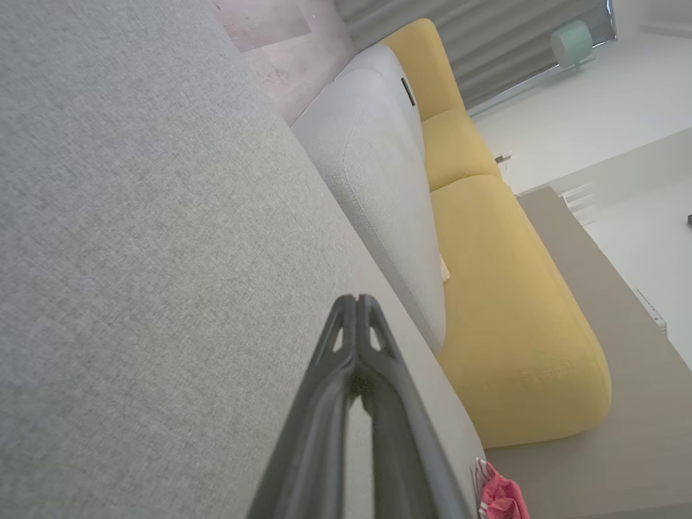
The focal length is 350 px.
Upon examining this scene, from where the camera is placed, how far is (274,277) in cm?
23.9

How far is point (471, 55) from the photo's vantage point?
3219 millimetres

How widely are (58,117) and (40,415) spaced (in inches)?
4.75

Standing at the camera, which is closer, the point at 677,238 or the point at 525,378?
the point at 525,378

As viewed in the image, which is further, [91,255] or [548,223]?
[548,223]

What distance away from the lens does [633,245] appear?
5.192 ft

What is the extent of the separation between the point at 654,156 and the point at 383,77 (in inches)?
55.35

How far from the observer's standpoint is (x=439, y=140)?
7.142ft

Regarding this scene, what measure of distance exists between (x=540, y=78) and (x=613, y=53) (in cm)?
55.6

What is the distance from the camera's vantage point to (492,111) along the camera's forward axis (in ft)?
10.174

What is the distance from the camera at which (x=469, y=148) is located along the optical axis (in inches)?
73.42

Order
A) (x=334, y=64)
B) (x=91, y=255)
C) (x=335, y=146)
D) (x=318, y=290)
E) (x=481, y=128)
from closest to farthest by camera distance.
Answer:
(x=91, y=255)
(x=318, y=290)
(x=335, y=146)
(x=334, y=64)
(x=481, y=128)

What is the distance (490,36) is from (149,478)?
3.870 m

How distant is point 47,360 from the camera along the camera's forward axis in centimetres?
11.8

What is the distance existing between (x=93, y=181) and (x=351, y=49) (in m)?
3.360

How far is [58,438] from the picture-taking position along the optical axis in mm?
112

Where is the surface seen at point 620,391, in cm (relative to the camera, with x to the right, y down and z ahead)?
(74.5, 35.6, 90.1)

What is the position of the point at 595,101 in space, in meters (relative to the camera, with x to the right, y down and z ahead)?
(1.649, -1.048, 2.282)

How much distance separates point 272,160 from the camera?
0.990 ft

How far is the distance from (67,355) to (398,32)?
2994mm

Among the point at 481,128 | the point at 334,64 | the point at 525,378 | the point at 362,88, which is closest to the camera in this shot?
the point at 525,378

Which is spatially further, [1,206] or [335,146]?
[335,146]

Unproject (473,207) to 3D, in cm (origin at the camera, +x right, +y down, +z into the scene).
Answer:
(51.5, -20.7, 141.7)
